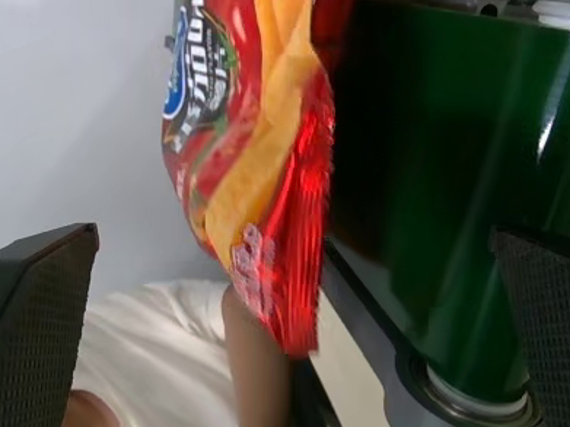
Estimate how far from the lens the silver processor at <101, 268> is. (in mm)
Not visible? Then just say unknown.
unknown
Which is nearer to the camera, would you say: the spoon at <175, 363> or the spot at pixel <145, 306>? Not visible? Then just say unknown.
unknown
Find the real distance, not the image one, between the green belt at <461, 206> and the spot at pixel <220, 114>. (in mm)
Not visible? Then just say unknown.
71 millimetres
